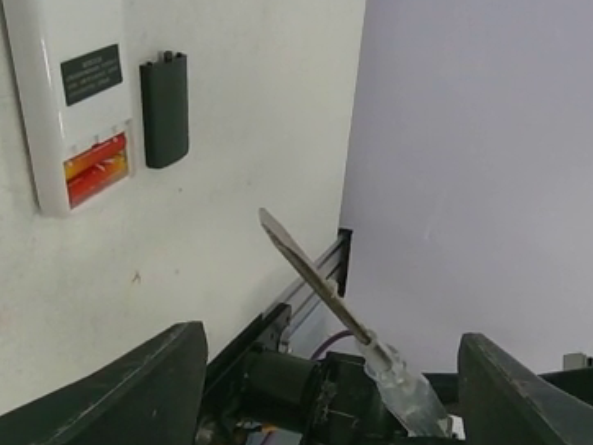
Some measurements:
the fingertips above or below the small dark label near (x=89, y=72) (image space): below
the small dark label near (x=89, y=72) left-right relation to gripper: left
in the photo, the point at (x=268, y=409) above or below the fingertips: below
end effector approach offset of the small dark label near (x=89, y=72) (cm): 14.1
